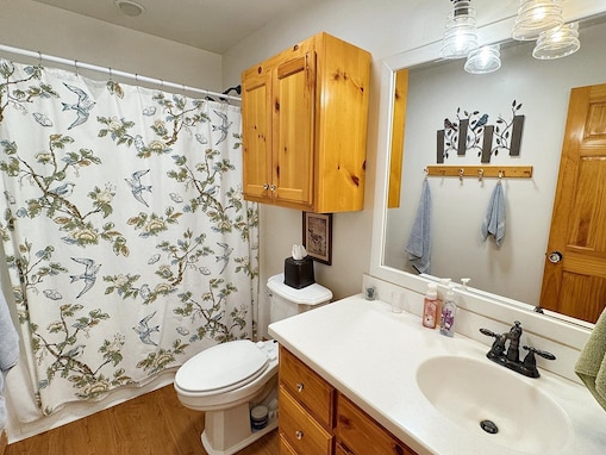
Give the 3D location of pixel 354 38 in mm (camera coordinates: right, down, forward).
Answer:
(256, -909, 1421)

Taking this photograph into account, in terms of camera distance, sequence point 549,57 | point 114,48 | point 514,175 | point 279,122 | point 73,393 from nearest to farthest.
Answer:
1. point 549,57
2. point 514,175
3. point 279,122
4. point 73,393
5. point 114,48

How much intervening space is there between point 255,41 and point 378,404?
227 cm

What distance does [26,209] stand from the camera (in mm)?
1597

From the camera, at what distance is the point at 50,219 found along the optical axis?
5.43 ft

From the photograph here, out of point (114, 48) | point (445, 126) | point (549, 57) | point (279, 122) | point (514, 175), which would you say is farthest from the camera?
point (114, 48)

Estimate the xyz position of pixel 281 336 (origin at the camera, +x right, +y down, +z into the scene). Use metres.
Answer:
(-0.07, 0.40, 1.13)

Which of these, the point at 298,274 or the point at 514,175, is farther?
the point at 298,274

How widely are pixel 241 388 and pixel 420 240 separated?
3.63ft

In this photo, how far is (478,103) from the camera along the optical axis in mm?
1063

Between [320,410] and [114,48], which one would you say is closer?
[320,410]

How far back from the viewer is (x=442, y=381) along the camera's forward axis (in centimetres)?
97

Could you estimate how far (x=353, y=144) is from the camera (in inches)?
53.2

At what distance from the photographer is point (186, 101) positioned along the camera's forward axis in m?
1.92

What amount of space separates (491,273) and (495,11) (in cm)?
92

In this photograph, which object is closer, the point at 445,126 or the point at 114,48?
the point at 445,126

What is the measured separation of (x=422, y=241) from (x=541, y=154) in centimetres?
54

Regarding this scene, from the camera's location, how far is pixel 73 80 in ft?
5.36

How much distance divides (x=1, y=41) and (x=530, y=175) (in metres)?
2.80

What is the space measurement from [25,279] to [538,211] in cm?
227

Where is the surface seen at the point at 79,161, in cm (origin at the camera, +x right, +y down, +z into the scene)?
(-114, -34, 169)

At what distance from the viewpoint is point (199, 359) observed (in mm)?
1644

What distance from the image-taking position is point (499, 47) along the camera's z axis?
3.18 ft
